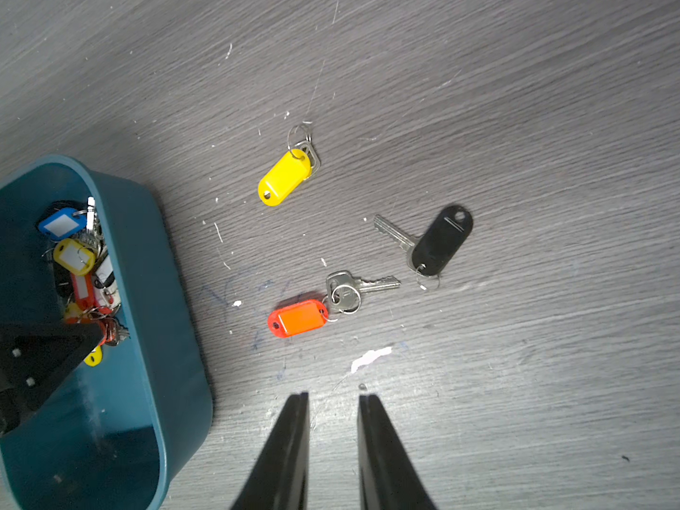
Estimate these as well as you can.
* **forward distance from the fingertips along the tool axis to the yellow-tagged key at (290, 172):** 0.166 metres
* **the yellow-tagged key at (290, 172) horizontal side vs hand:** left
